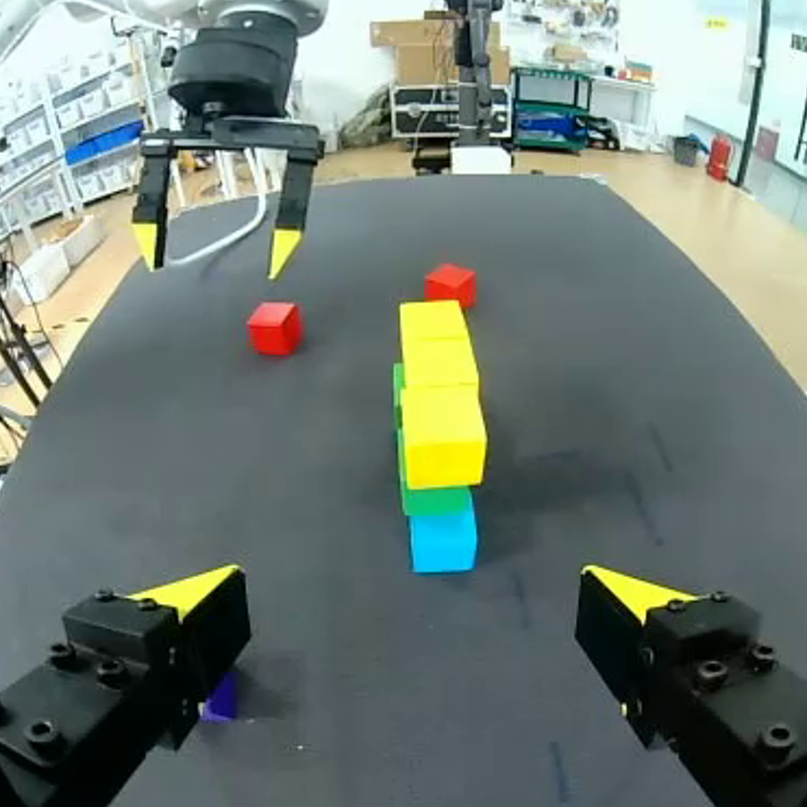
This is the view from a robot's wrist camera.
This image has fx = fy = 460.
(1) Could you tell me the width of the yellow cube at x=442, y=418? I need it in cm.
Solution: 2.9
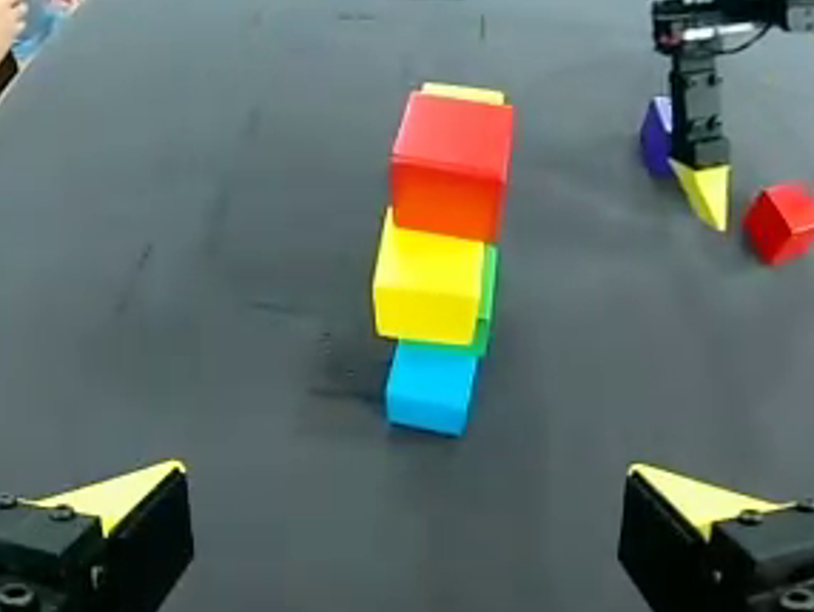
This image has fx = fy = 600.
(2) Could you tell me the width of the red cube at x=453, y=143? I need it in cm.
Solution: 3.0
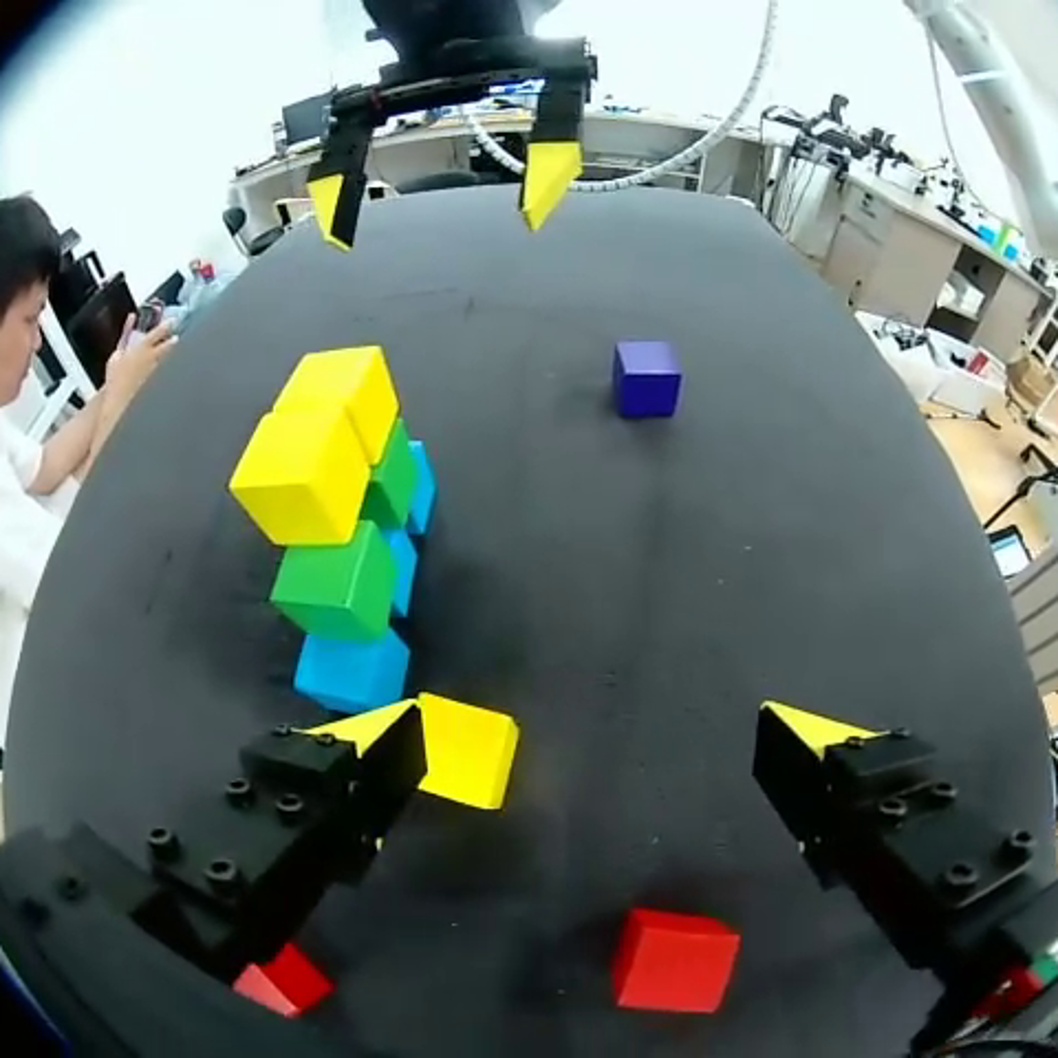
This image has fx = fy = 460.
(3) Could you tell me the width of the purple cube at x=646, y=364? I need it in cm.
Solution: 3.5
